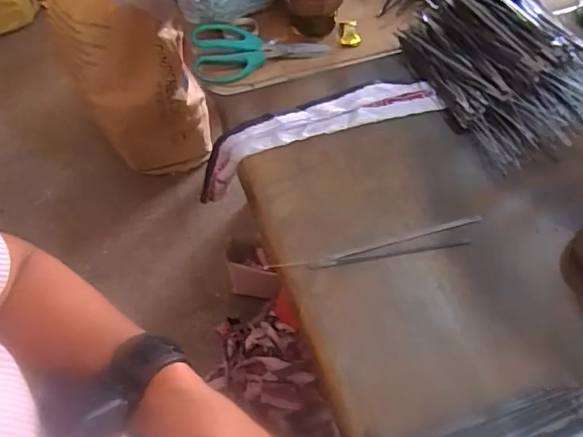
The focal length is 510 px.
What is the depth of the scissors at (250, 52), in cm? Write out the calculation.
Opposite edges: (191, 60), (329, 47)
True size across the line of sight: about 18.6 cm
Apparent size = sqrt((329 - 191)^2 + (60 - 47)^2) = 139 px
Depth = focal length * true size / apparent size = 510 * 18.6 / 139 = 68.2 cm
